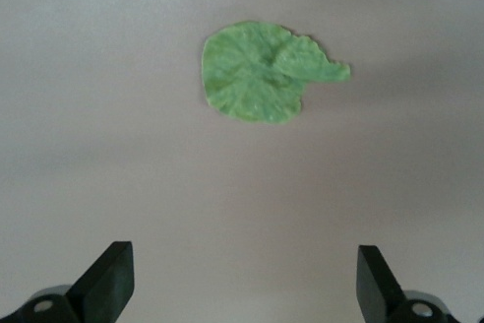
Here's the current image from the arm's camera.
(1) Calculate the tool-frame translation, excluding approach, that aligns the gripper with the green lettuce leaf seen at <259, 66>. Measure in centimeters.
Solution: 0.1 to the left and 9.6 up
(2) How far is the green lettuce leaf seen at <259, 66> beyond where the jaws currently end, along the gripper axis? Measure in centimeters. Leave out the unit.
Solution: 22.8
